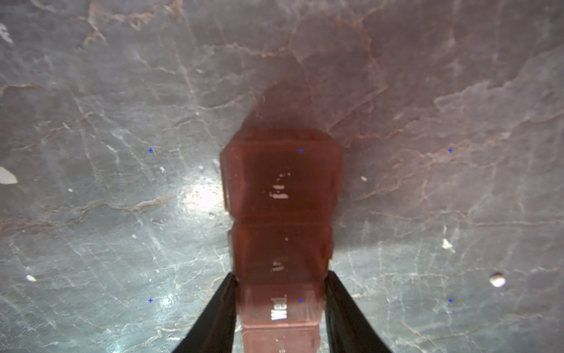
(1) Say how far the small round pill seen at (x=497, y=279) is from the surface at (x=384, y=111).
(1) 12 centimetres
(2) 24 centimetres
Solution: (1)
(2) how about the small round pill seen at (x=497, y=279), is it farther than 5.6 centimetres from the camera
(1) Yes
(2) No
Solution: (1)
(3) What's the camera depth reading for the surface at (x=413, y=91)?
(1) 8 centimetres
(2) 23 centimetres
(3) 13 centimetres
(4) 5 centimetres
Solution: (1)
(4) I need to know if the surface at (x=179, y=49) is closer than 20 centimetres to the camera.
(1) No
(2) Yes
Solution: (2)
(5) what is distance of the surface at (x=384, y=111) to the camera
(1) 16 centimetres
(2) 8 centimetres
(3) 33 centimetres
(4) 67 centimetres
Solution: (2)
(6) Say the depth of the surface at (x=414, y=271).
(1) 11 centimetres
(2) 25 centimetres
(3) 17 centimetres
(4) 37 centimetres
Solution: (1)
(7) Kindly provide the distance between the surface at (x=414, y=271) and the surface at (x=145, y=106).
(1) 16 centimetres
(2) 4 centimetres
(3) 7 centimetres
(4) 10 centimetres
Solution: (1)
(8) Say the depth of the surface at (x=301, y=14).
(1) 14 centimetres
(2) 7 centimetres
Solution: (2)
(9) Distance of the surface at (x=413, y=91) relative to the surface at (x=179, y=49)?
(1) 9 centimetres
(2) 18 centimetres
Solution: (1)
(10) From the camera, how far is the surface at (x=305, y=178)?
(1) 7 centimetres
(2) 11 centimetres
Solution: (1)
